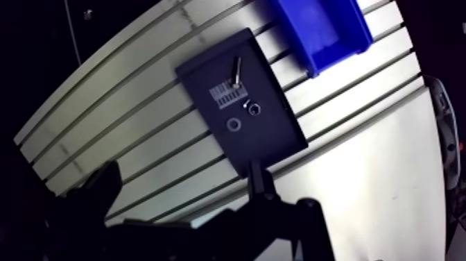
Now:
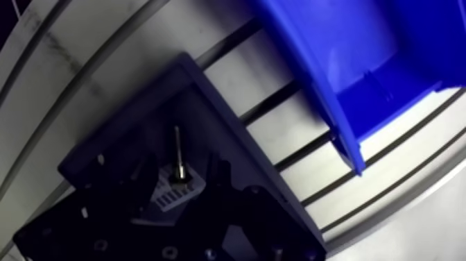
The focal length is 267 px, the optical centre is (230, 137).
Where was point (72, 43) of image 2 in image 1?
[194, 15]
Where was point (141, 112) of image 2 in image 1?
[229, 45]
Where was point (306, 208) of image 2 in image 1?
[297, 119]
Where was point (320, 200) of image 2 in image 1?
[303, 117]
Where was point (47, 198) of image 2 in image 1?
[142, 102]
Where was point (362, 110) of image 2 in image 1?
[321, 60]
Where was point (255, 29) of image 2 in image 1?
[276, 23]
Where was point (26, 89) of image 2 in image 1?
[159, 32]
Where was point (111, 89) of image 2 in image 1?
[210, 39]
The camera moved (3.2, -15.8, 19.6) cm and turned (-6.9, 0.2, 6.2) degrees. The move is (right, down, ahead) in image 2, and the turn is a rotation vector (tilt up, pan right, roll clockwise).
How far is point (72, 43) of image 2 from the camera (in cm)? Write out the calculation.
In image 1: (194, 15)
Lens distortion: too large to triangulate
Depth by eye: about 15.3 cm
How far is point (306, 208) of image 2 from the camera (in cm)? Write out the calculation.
In image 1: (297, 119)
Lens distortion: too large to triangulate
Depth by eye: about 23.2 cm
